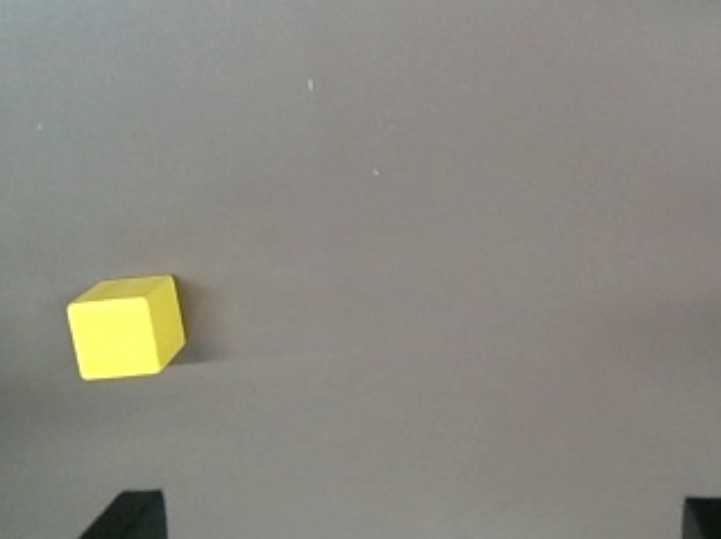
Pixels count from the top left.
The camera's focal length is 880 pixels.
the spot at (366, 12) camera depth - 52.8 centimetres.
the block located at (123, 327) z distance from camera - 55.0 centimetres.
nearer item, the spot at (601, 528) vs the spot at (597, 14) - The spot at (597, 14).
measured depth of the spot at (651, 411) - 57.1 centimetres.
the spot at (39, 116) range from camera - 57.6 centimetres.
